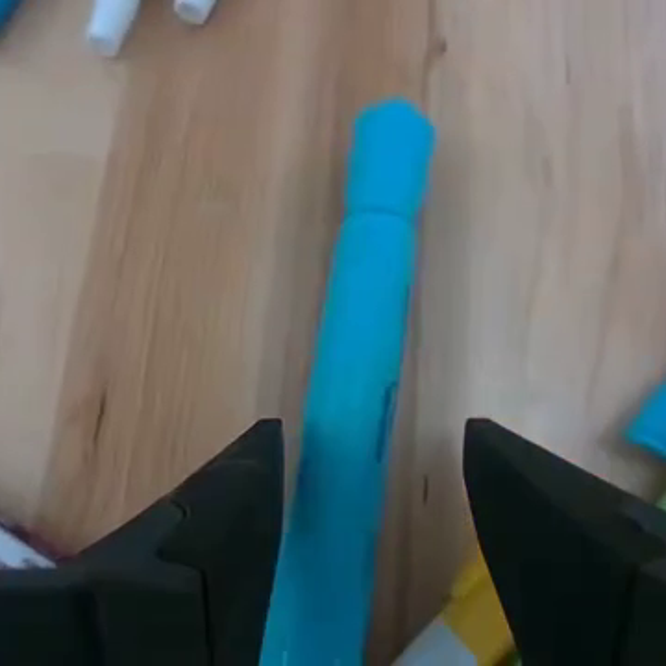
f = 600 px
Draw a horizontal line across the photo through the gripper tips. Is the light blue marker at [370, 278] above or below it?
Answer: above
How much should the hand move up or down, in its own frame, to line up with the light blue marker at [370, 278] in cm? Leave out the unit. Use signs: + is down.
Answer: -2.4
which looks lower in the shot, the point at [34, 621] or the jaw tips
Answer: the point at [34, 621]
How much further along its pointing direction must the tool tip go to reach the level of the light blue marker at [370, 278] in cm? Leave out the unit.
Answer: 1.9
